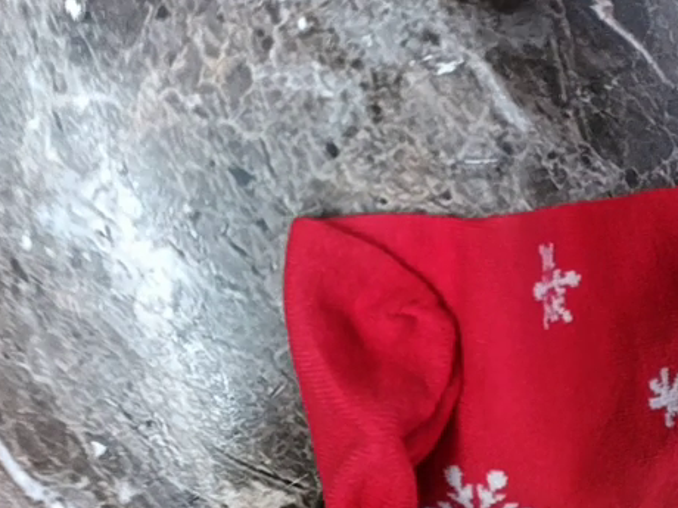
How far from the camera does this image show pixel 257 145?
9.2cm

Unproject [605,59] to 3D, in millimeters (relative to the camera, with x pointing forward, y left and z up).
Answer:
(87, -53, 40)

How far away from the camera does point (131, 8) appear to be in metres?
0.091

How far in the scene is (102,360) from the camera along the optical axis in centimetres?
9.6

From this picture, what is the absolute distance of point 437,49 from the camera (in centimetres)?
8.9

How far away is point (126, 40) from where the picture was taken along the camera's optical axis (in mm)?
92

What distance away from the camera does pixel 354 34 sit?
0.294ft

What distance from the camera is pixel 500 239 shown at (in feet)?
0.283

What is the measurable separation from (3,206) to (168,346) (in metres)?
0.050

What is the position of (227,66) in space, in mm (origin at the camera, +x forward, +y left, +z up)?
(91, 21, 36)

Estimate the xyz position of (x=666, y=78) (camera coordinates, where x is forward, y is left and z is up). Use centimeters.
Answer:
(8.7, -6.9, 3.8)

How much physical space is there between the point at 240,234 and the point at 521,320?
0.053 meters

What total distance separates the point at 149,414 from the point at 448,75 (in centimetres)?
9.0

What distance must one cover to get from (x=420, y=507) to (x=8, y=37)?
13.5 centimetres

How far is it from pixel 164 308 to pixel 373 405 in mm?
46

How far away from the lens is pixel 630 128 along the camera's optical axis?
8.8 cm

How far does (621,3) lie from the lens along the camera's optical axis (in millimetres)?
86
